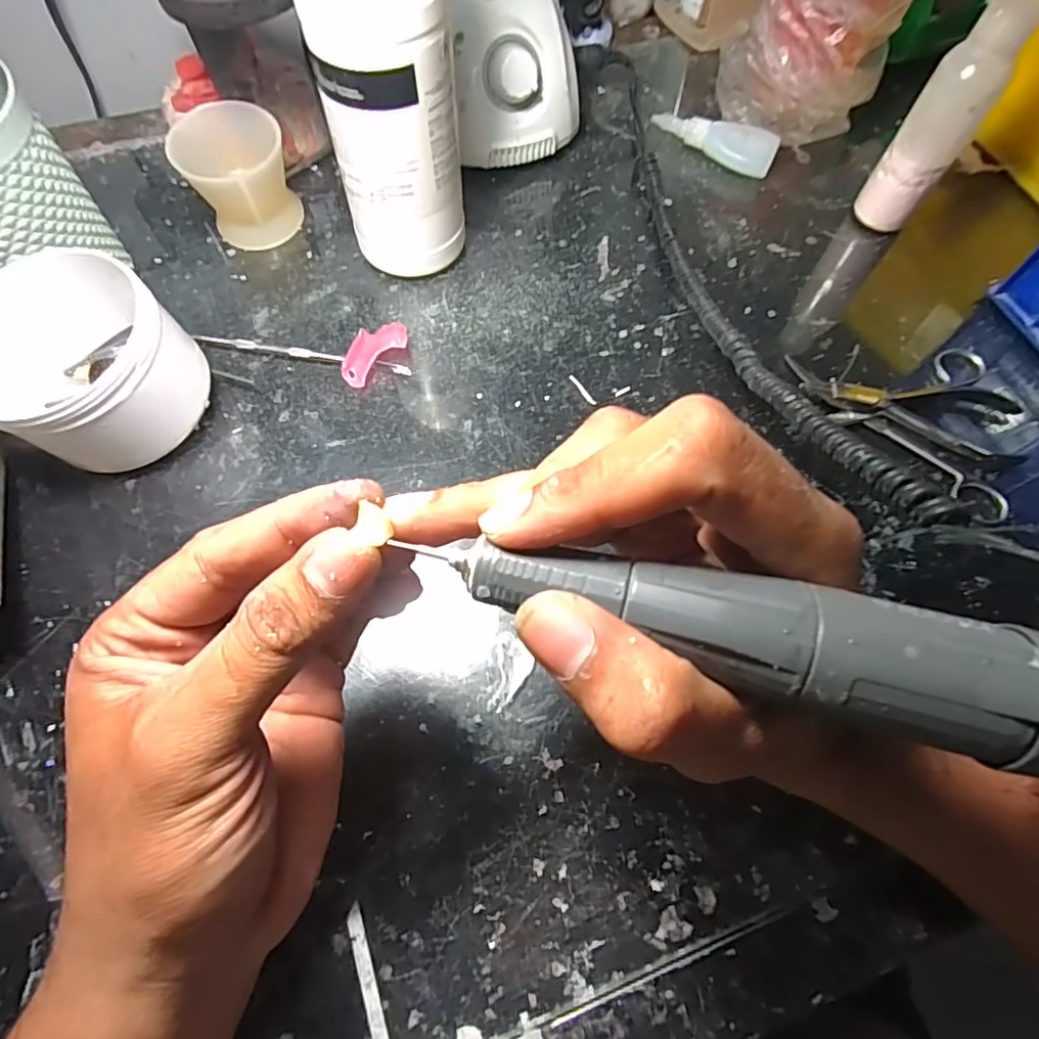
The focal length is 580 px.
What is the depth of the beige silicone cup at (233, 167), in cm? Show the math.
Edges: (198, 106), (290, 239)
Real span ≈ 9.9 cm
Apparent span = √((290 − 198)² + (239 − 106)²) = 162 px
Distance = focal length × real span / apparent span = 580 × 9.9 / 162 = 35.4 cm
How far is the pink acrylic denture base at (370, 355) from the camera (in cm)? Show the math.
Edges: (343, 380), (404, 324)
Real span ≈ 4.7 cm
Apparent span = √((404 − 343)² + (380 − 324)²) = 83 px
Distance = focal length × real span / apparent span = 580 × 4.7 / 83 = 32.8 cm
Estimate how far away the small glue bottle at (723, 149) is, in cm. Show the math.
Edges: (651, 115), (773, 162)
Real span ≈ 9.3 cm
Apparent span = √((773 − 651)² + (162 − 115)²) = 131 px
Distance = focal length × real span / apparent span = 580 × 9.3 / 131 = 41.2 cm
